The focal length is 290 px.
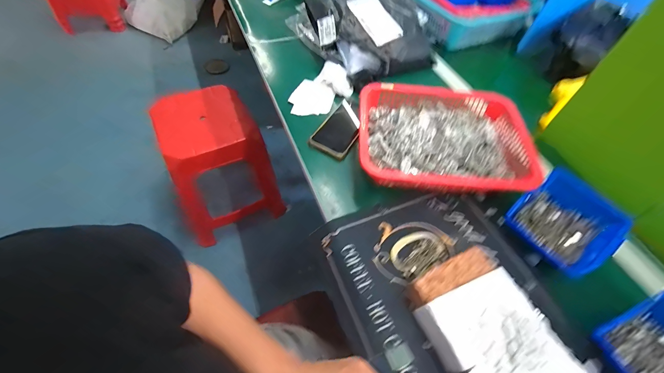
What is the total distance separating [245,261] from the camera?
1231 mm

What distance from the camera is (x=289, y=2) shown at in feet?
2.913

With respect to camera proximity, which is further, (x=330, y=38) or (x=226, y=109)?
(x=226, y=109)

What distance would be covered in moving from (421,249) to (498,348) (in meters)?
0.149

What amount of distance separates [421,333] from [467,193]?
246mm

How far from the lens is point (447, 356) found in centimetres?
35.4

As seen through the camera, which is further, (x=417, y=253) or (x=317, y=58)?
(x=317, y=58)

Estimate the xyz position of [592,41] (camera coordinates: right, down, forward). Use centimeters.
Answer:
(60.1, -33.5, 66.1)

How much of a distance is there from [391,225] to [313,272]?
0.802 metres

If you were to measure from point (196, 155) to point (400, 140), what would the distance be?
65.6 cm

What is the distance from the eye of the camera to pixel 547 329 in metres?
0.337

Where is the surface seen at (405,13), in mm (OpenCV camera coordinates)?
(179, -421, 695)

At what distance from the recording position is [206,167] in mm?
908

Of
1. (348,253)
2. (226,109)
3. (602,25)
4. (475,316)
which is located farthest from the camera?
(226,109)

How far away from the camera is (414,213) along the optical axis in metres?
0.468

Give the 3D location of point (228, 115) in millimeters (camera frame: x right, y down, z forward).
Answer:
(-336, -232, 930)

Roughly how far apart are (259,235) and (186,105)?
591 mm

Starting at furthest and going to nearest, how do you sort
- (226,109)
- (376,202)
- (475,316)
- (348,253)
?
1. (226,109)
2. (376,202)
3. (348,253)
4. (475,316)

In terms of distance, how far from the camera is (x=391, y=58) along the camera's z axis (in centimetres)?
63.9

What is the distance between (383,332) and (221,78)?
1999 millimetres

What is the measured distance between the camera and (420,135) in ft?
1.603

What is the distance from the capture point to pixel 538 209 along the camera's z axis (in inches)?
18.40

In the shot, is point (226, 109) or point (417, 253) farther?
point (226, 109)
